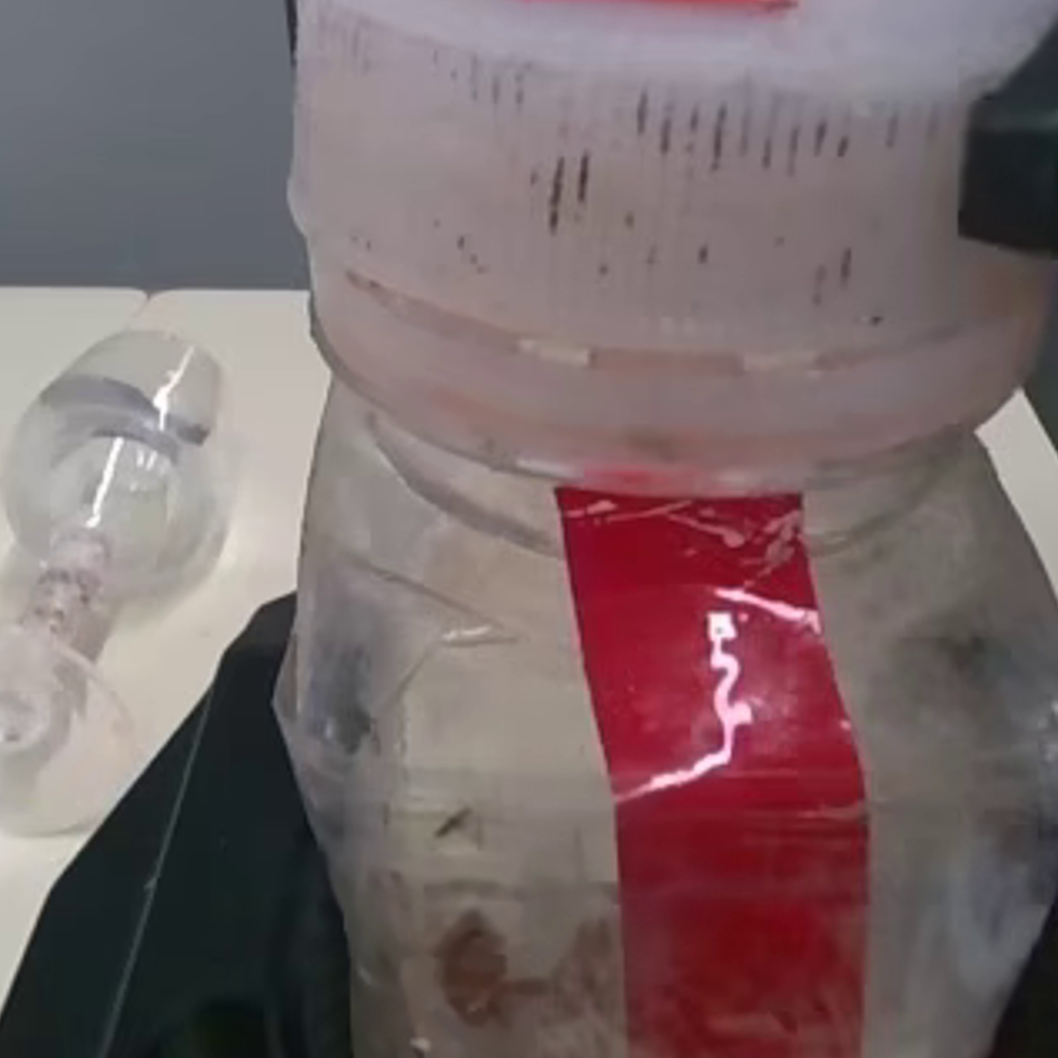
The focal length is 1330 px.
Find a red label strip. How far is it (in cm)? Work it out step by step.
Pixel: (725, 729)
Edges: (623, 891), (865, 866)
Size in the image = √((865 - 623)² + (891 - 866)²) = 243 px
True size ≈ 1.1 cm
Distance = focal length · true size / size in the image = 1330 · 1.1 / 243 = 6.0 cm
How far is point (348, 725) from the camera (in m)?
0.07
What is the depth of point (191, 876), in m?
0.06
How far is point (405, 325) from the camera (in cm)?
6.1
